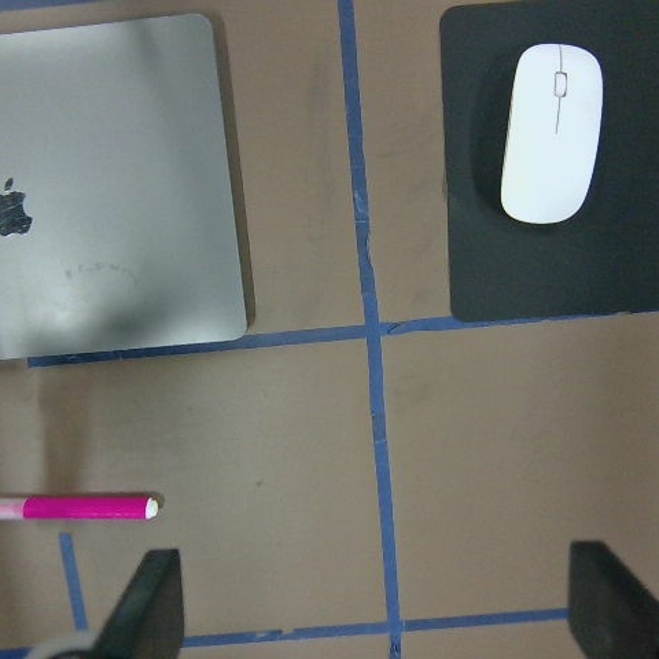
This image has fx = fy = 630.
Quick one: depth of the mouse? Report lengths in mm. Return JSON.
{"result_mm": 400}
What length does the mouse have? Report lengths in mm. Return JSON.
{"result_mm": 112}
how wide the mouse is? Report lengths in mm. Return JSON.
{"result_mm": 58}
